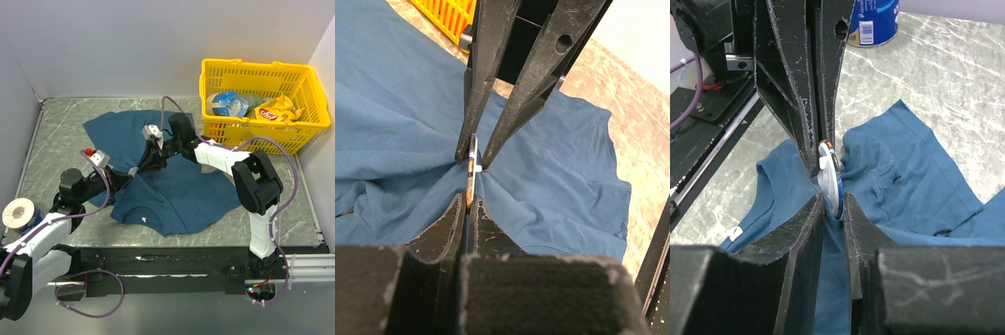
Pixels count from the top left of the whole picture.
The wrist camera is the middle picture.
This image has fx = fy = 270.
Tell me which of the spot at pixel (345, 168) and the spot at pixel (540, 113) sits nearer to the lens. The spot at pixel (345, 168)
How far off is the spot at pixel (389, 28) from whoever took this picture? 42.2cm
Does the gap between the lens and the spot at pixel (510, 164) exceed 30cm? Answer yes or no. Yes
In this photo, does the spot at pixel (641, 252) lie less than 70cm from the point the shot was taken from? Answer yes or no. Yes
